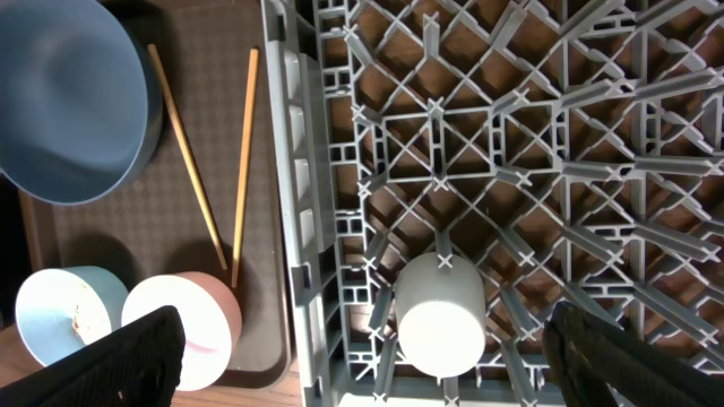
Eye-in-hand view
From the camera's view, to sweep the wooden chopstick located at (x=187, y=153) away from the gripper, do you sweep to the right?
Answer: no
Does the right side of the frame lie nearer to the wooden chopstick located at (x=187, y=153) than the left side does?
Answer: no
